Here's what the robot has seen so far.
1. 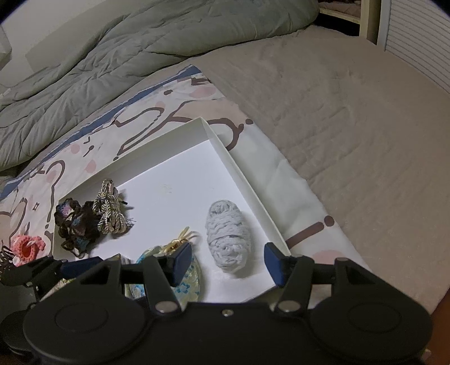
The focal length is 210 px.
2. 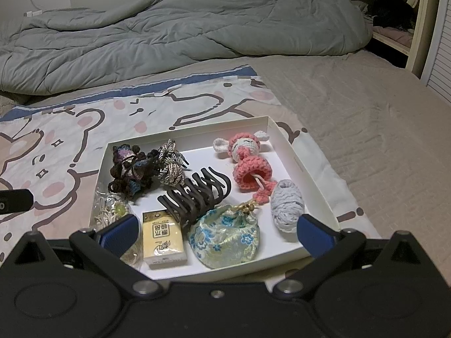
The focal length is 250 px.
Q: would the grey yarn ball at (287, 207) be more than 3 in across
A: no
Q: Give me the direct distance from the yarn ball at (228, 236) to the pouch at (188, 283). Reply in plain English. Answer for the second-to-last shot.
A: Somewhere around 2.6 in.
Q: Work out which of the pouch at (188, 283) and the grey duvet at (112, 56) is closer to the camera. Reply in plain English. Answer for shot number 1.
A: The pouch, I think.
